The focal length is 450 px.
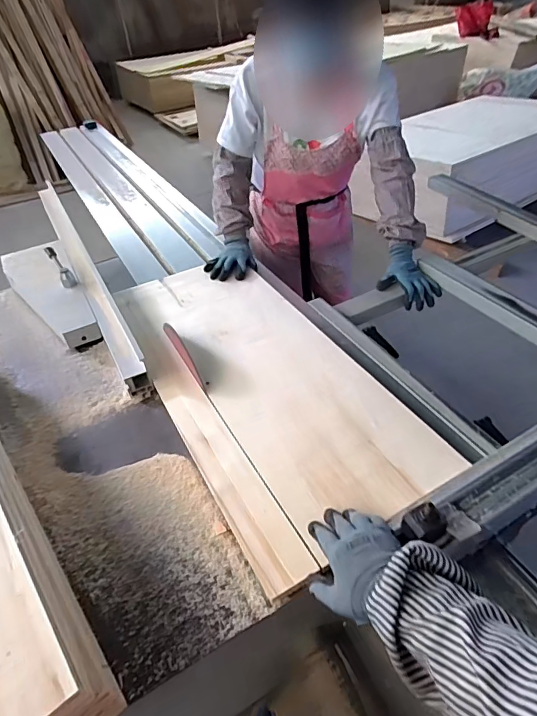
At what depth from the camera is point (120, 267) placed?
3.716ft

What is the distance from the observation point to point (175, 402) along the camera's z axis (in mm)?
771

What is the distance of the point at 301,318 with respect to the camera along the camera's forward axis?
0.91 meters

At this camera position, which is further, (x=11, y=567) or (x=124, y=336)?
(x=124, y=336)

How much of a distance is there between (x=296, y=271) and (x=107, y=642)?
3.494 feet

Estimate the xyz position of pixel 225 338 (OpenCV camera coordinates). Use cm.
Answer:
(-8.7, -3.9, 88.7)

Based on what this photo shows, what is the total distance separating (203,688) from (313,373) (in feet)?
2.71

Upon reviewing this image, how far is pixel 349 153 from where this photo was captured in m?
1.12

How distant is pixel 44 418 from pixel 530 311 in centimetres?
95.5

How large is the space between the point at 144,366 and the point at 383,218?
696mm

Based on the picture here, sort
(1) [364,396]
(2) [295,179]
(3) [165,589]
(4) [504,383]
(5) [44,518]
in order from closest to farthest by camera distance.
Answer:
(3) [165,589], (5) [44,518], (1) [364,396], (2) [295,179], (4) [504,383]

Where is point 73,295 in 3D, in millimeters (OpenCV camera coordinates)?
(-430, -138, 983)

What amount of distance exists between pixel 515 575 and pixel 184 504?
18.40 inches

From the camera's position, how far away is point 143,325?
0.94m

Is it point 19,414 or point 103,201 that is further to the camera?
point 103,201

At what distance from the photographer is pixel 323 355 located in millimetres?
829

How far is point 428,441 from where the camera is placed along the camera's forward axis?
2.152 feet

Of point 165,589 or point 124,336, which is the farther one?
point 124,336

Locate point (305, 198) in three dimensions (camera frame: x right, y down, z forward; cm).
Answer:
(10.1, -43.1, 120.6)

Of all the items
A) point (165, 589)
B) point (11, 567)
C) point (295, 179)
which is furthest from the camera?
point (295, 179)

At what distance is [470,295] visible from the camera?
981 millimetres

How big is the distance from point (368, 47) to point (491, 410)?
46.06 inches

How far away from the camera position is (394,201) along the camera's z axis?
1076 mm
